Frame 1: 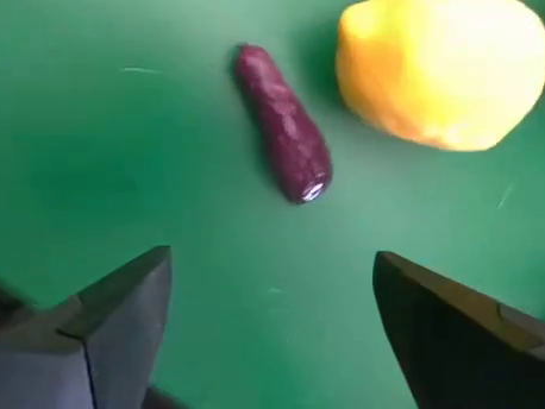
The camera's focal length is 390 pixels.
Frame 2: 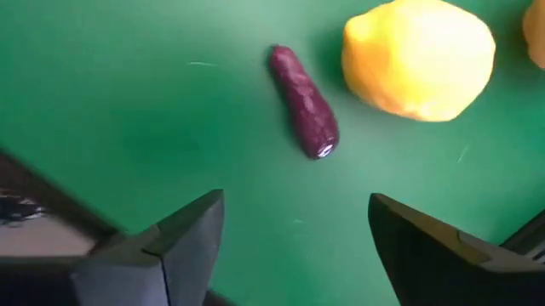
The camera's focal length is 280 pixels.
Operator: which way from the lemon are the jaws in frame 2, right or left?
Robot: left
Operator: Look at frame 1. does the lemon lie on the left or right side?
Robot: right
